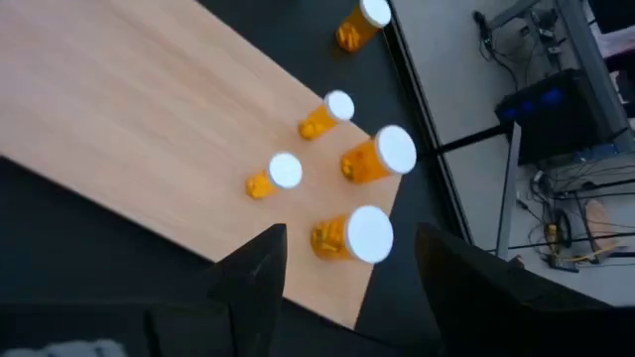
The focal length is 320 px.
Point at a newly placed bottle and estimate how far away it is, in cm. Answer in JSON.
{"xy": [353, 236], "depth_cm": 24.4}
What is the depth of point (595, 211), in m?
2.174
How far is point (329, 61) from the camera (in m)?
0.425
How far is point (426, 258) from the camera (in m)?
0.095
